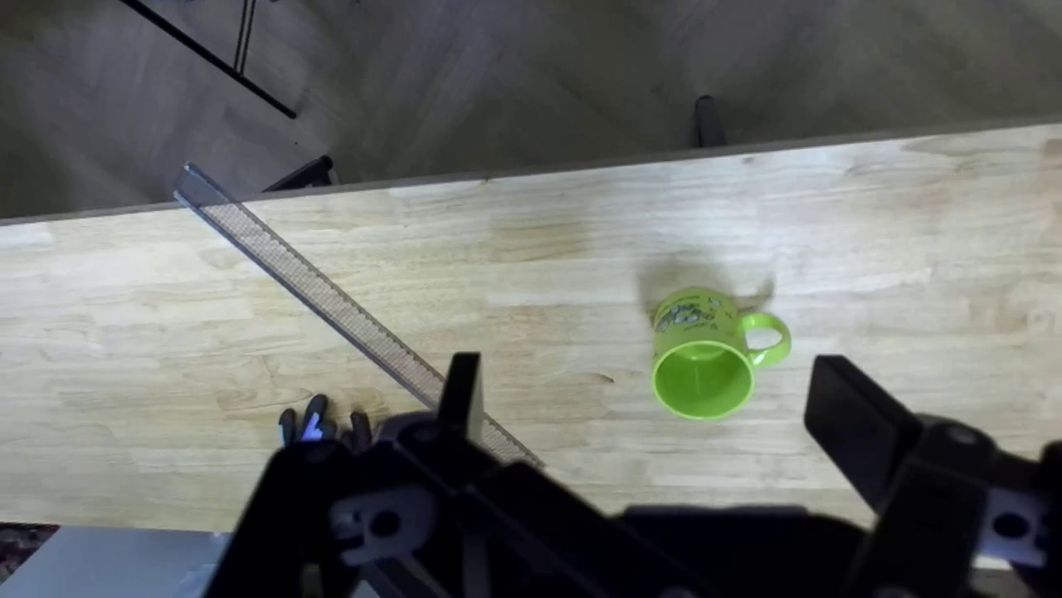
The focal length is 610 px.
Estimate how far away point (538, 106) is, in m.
1.22
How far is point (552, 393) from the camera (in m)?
0.68
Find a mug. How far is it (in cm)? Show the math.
Pixel: (701, 358)
Opposite edges: (655, 308), (752, 389)
Apparent size = sqrt((752 - 655)^2 + (389 - 308)^2) = 126 px
True size: about 11.5 cm
Depth = focal length * true size / apparent size = 610 * 11.5 / 126 = 55.7 cm
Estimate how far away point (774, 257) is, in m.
0.56
